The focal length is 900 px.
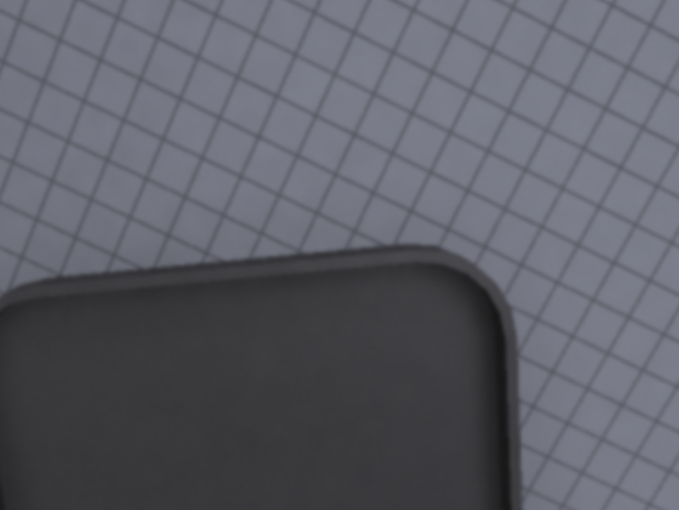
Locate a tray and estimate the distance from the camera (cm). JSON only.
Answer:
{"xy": [250, 475], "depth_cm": 20.1}

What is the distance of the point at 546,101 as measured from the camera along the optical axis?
0.199 meters

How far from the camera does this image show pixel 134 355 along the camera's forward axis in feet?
0.646

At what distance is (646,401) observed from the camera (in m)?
0.208

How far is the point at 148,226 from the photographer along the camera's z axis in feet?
0.646

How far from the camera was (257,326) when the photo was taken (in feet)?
0.649

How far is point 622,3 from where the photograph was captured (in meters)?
0.198
